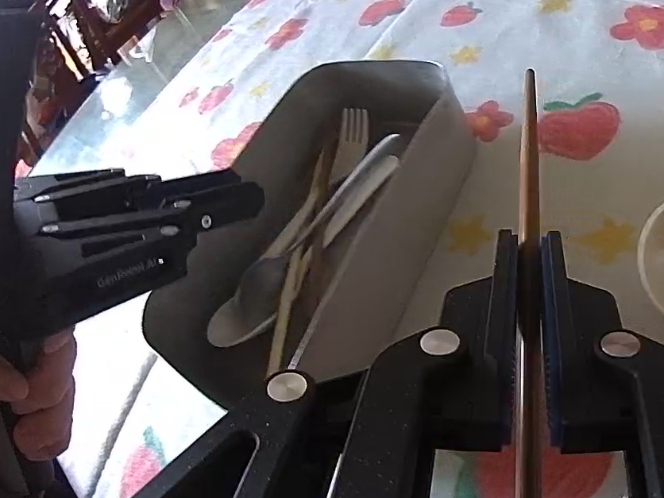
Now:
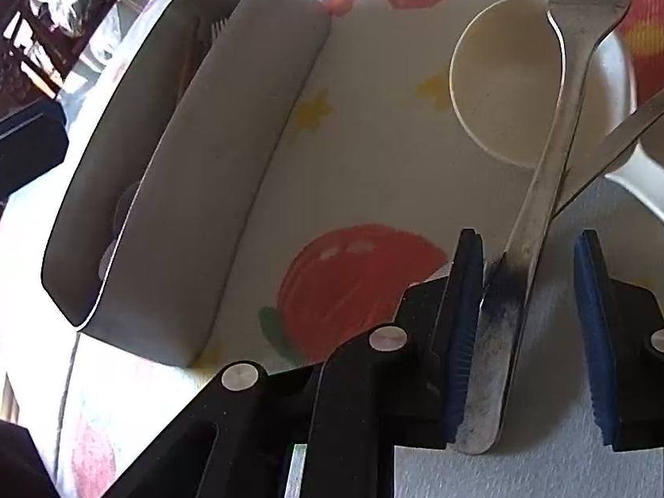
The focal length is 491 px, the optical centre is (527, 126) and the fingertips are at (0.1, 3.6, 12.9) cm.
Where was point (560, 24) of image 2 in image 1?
out of view
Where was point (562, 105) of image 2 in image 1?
out of view
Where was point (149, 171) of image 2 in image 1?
[329, 263]
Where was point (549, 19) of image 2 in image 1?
out of view
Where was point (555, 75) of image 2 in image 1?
out of view
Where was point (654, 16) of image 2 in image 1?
out of view
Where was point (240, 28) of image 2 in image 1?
[420, 146]
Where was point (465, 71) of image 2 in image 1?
[648, 249]
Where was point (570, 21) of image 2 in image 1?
out of view
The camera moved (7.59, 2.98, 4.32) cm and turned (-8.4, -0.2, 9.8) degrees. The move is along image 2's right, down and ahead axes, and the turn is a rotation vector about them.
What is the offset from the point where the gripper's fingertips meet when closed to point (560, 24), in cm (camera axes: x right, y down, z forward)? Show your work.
In image 1: out of view, so can't triangulate
Depth ≈ 14.7 cm
Right of the camera = (x - centre x) * depth / focal length = (560 - 527) * 14.7 / 491 = 1.0 cm
Down from the camera = (y - centre y) * depth / focal length = (24 - 126) * 14.7 / 491 = -3.1 cm
From the fingertips = (right, down, depth) - fingertips = (1.0, -3.1, 14.7) - (0.1, 3.6, 12.9) = (0.9, -6.7, 1.8) cm
Between the fingers? no
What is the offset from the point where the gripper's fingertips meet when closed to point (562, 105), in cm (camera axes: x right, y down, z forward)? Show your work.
In image 1: out of view, so can't triangulate
Depth ≈ 13.7 cm
Right of the camera = (x - centre x) * depth / focal length = (562 - 527) * 13.7 / 491 = 1.0 cm
Down from the camera = (y - centre y) * depth / focal length = (105 - 126) * 13.7 / 491 = -0.6 cm
From the fingertips = (right, down, depth) - fingertips = (1.0, -0.6, 13.7) - (0.1, 3.6, 12.9) = (0.9, -4.2, 0.8) cm
Between the fingers? no
